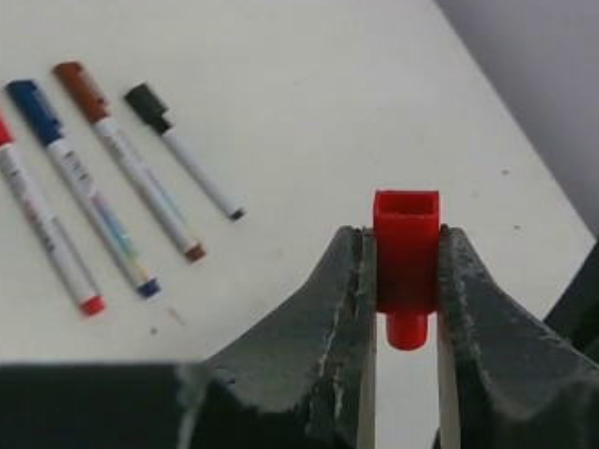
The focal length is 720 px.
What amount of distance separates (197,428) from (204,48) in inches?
19.98

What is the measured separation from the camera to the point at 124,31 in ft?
1.590

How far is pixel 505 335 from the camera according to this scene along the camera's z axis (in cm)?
8.7

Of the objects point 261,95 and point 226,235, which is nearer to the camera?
point 226,235

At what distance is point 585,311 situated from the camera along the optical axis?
239mm

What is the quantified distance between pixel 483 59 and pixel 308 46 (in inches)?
10.86

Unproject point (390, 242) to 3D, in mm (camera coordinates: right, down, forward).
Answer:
(18, 3, 138)

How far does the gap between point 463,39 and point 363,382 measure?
0.755 m

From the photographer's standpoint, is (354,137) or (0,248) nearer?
(0,248)

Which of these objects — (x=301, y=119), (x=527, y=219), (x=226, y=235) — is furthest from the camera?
(x=527, y=219)

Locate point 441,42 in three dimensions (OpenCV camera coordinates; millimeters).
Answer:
(151, -194, 737)

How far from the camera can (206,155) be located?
0.480 metres

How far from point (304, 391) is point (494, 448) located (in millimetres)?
25

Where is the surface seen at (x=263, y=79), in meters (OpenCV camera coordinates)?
(-0.027, -0.111, 0.546)

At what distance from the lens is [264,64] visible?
0.553m

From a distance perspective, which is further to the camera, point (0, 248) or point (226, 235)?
point (226, 235)

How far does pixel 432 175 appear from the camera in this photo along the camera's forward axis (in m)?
0.621

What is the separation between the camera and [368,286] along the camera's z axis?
0.360ft

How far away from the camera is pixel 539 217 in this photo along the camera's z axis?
69.9 cm

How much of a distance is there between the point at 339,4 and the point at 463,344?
0.610m

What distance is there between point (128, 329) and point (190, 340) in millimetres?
36

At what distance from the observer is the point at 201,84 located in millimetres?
505

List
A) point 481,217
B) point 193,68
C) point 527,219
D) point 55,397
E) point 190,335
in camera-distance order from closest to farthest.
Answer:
point 55,397 < point 190,335 < point 193,68 < point 481,217 < point 527,219
